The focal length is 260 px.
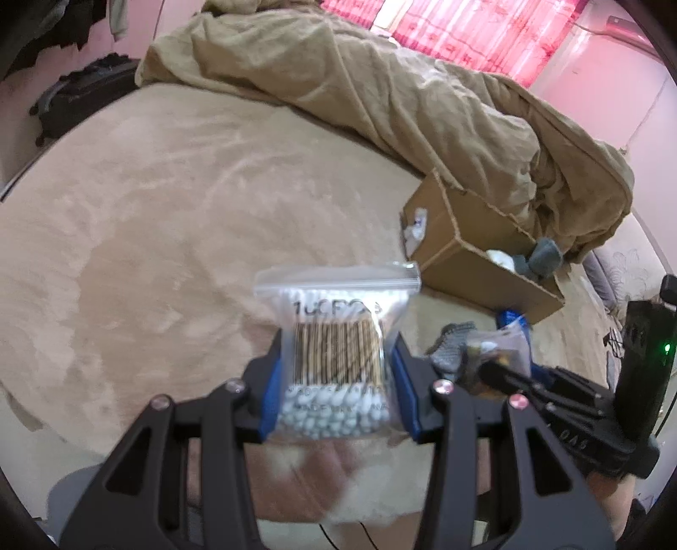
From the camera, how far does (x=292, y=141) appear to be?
321 mm

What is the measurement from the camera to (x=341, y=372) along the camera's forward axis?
93 mm

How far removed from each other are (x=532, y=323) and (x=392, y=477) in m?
0.310

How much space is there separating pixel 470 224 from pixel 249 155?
0.297 m

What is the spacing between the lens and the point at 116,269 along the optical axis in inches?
5.45

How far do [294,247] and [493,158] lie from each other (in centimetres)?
38.8

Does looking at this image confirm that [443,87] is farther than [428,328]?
Yes

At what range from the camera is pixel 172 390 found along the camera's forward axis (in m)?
0.123

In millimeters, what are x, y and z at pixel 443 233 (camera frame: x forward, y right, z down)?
(219, 97, -36)

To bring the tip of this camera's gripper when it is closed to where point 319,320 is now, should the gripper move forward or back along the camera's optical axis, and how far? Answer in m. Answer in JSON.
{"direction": "back", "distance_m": 0.025}

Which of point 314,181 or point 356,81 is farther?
point 356,81

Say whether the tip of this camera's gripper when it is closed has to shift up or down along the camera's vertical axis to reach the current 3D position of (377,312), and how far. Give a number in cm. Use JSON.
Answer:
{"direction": "up", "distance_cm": 1.8}

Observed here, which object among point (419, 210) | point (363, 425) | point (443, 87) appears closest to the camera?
point (363, 425)

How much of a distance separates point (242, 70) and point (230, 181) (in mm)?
282

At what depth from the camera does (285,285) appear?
4.72 inches

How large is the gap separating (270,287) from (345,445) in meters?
0.118

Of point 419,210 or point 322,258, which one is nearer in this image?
point 322,258

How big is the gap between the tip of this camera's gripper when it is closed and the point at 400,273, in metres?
0.048

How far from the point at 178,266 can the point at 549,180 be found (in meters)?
0.666

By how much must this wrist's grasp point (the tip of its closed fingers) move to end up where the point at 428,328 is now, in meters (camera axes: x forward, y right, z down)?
(0.092, 0.084, 0.015)

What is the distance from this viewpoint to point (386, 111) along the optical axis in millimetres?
355

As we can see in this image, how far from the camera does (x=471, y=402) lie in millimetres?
66

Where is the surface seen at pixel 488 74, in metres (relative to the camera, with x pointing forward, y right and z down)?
(0.432, 0.391, -0.514)

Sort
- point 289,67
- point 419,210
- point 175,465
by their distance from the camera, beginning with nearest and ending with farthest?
point 175,465 < point 419,210 < point 289,67

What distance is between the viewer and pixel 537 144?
34.7 centimetres

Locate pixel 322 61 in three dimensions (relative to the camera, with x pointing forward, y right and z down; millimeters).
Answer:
(313, -22, -340)

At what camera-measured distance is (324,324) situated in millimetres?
105
